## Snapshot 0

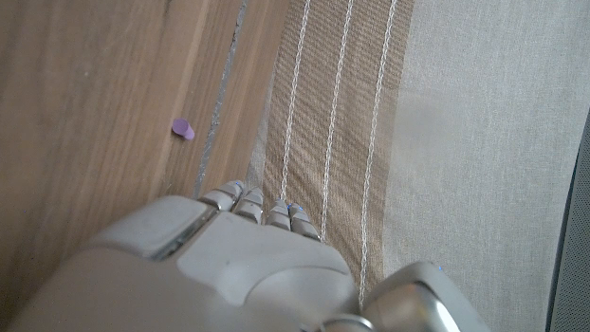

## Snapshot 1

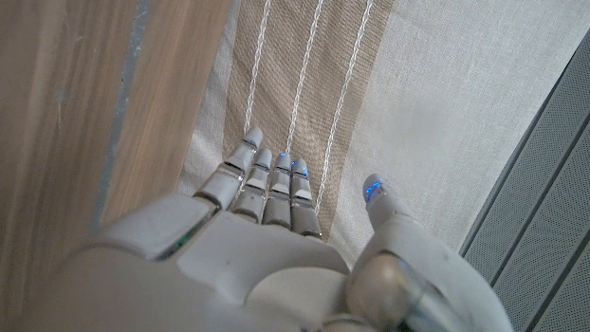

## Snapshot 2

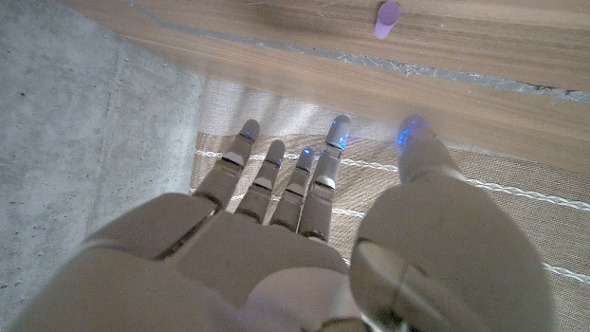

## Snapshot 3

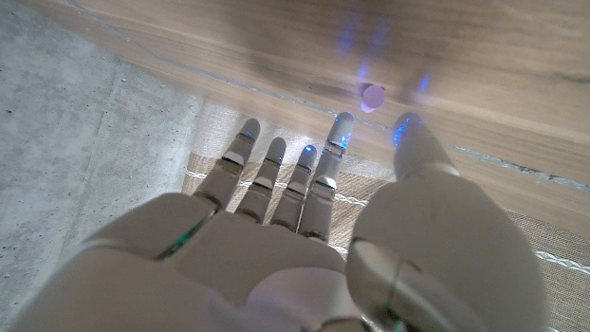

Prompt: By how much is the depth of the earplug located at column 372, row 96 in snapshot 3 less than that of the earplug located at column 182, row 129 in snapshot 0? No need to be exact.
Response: 7 centimetres

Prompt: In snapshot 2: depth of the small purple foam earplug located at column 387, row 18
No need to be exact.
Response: about 14 centimetres

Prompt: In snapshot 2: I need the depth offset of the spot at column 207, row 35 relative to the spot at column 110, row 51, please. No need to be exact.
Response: about -13 centimetres

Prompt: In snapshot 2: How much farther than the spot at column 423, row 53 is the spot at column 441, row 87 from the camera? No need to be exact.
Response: about 4 centimetres

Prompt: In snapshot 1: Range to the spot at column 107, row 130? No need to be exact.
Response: about 24 centimetres

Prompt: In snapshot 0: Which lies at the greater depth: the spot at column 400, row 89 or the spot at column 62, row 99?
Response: the spot at column 400, row 89

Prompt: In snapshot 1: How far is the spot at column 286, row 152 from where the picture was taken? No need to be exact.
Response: about 53 centimetres

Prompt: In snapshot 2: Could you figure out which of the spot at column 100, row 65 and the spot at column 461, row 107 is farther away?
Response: the spot at column 100, row 65

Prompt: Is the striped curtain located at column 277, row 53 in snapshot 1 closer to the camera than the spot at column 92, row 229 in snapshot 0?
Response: no

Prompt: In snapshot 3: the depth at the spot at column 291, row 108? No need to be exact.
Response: about 28 centimetres

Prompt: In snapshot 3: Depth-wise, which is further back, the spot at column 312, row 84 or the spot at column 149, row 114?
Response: the spot at column 149, row 114

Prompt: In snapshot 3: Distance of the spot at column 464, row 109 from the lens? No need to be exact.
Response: about 12 centimetres

